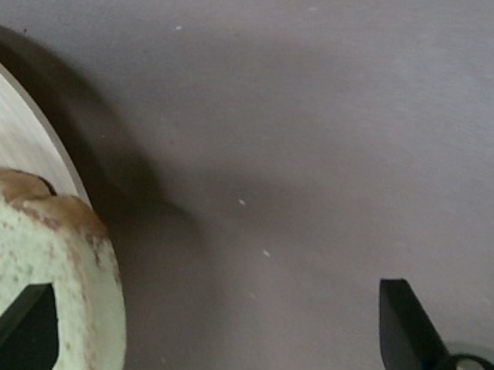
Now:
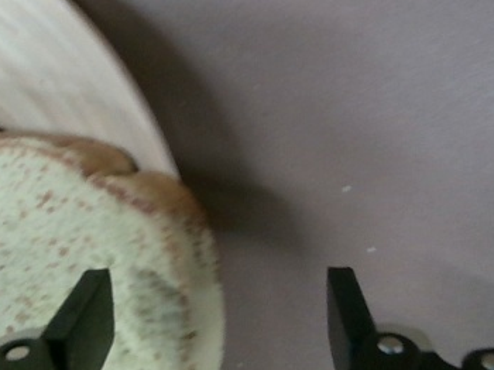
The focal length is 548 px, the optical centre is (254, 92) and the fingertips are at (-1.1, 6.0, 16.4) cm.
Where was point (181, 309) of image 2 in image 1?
[83, 306]
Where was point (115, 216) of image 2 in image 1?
[30, 233]
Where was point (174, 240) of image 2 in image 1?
[75, 250]
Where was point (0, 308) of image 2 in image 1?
out of view
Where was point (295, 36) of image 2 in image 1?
[193, 74]
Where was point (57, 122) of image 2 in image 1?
out of view
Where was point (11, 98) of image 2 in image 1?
out of view
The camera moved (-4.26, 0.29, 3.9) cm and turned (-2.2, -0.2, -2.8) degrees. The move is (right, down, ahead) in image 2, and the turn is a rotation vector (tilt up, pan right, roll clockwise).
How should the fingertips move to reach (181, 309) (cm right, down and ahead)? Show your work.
Same point in image 1: (83, 306)
Lens distortion: small
Corrected for the turn = (83, 306) rotated by (2.2, 0.2, 2.8) degrees = (78, 274)
Disparity in x = 78 − 181 = -103 px
Pixels from centre = 78 − 254 = -176 px
Depth = (focal length × move right − pixels from centre × move ahead) ÷ disparity = (548 × (-4.26) − (-176) × 3.9) ÷ (-103) = (-2334.48 − (-686.4)) ÷ (-103) = -1648.08 ÷ (-103) = 16.0 cm
Right of the camera = (x − centre x) × depth ÷ focal length = (181 − 254) × 16.0 ÷ 548 = -2.1 cm
Down from the camera = (y − centre y) × depth ÷ focal length = (309 − 92) × 16.0 ÷ 548 = 6.3 cm
From the fingertips = (right, down, depth) − fingertips = (-2.1, 6.3, 16.0) − (-1.1, 6.0, 16.4) = (-1.0, 0.3, -0.4) cm
Between the fingers? yes
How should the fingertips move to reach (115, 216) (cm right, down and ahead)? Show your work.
Same point in image 1: (30, 233)
Lens distortion: small
Corrected for the turn = (30, 233) rotated by (2.2, 0.2, 2.8) degrees = (28, 200)
Disparity in x = 28 − 115 = -87 px
Pixels from centre = 28 − 254 = -226 px
Depth = (focal length × move right − pixels from centre × move ahead) ÷ disparity = (548 × (-4.26) − (-226) × 3.9) ÷ (-87) = (-2334.48 − (-881.4)) ÷ (-87) = -1453.08 ÷ (-87) = 16.7 cm
Right of the camera = (x − centre x) × depth ÷ focal length = (115 − 254) × 16.7 ÷ 548 = -4.2 cm
Down from the camera = (y − centre y) × depth ÷ focal length = (216 − 92) × 16.7 ÷ 548 = 3.8 cm
From the fingertips = (right, down, depth) − fingertips = (-4.2, 3.8, 16.7) − (-1.1, 6.0, 16.4) = (-3.1, -2.2, 0.3) cm
Between the fingers? no
